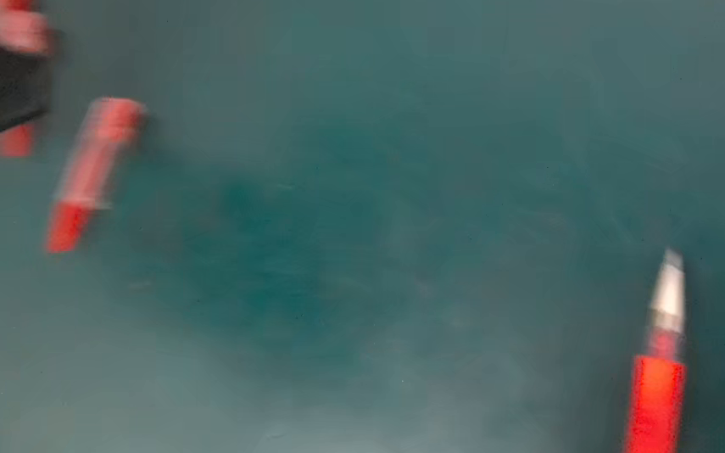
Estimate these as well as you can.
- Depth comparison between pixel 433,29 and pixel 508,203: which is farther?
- pixel 433,29
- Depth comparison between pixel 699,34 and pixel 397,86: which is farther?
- pixel 397,86
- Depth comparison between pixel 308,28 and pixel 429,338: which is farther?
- pixel 308,28
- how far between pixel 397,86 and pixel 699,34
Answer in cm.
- 9 centimeters
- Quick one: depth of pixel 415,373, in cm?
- 16 centimeters
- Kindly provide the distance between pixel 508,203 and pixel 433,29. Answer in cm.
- 6 centimeters
